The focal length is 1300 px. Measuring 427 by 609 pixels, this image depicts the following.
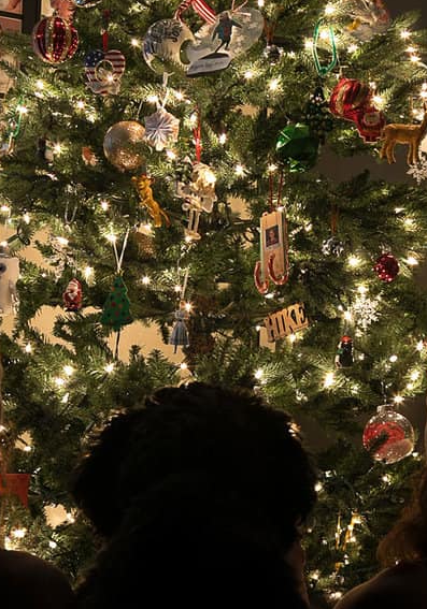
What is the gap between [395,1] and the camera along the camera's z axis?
4.52 meters

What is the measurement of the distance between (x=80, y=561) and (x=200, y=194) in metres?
0.94

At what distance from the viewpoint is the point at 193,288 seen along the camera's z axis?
3.26 metres

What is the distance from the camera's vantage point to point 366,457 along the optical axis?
10.4ft

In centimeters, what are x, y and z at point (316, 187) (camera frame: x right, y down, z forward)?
(26, -29, 324)

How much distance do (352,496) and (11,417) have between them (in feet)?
2.79

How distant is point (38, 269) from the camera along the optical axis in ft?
11.2

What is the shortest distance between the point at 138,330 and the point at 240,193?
152cm

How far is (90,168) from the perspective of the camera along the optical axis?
3328 millimetres

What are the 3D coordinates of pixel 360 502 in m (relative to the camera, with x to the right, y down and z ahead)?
(0.36, 0.48, 3.18)

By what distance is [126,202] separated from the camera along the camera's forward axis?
333 cm

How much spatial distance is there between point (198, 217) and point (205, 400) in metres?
2.01

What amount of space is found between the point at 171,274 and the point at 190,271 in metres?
0.08

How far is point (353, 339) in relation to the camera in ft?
10.7

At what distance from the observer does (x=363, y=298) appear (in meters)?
3.22

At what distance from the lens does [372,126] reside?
10.3 feet

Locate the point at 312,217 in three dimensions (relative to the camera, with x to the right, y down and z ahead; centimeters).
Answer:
(25, -22, 327)

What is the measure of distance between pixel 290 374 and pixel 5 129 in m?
0.99
